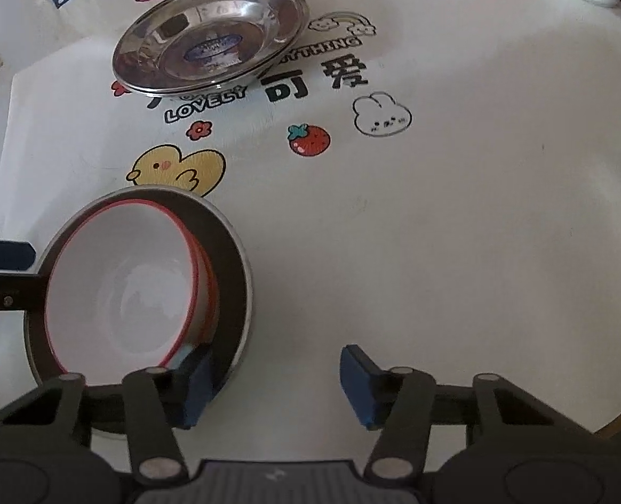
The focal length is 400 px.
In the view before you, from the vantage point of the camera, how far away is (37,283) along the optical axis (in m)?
0.164

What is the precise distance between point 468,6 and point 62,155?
1.286ft

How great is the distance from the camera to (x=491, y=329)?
0.194 metres

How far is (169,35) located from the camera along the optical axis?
29.6 centimetres

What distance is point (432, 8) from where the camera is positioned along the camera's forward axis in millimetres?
306

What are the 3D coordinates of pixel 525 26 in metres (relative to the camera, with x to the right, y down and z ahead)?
(0.210, -0.214, 0.292)

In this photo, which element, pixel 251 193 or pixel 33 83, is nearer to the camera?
pixel 251 193

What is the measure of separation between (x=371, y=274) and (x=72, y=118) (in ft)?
0.937

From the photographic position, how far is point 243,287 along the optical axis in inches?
6.25

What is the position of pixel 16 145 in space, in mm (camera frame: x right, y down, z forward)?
(-275, -103, 288)

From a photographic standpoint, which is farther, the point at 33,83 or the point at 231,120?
the point at 33,83

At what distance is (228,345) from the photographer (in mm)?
151

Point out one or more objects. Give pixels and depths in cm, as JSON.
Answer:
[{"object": "black bowl", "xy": [232, 261], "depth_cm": 16.3}, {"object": "white bowls", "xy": [123, 283], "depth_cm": 15.6}]

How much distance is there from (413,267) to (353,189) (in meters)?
0.059

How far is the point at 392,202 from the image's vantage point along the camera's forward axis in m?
0.229

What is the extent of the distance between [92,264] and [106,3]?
0.342 metres

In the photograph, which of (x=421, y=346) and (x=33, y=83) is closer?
(x=421, y=346)

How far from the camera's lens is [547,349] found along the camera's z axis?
0.185m
